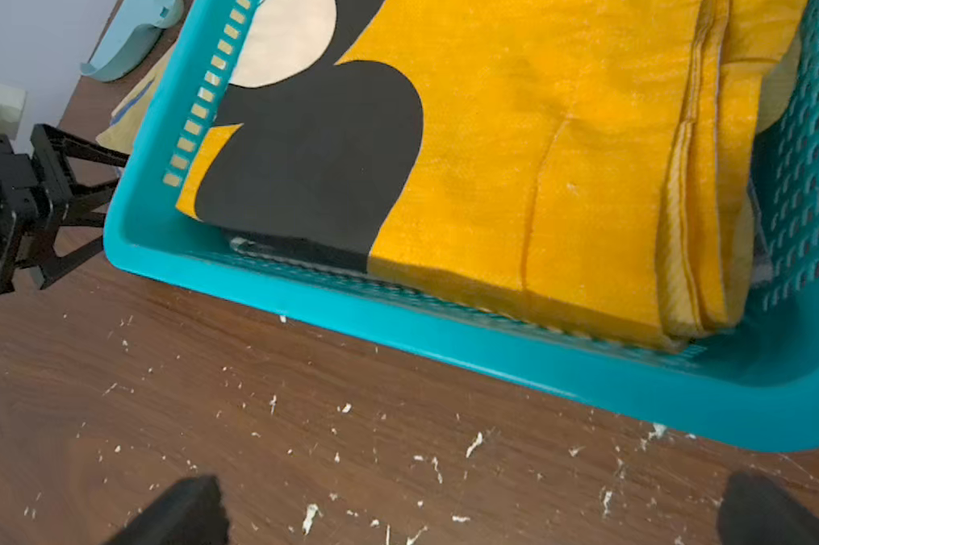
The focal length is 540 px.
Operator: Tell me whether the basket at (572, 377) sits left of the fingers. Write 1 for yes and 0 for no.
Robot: 0
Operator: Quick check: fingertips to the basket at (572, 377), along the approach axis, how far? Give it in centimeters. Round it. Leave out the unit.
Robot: 6
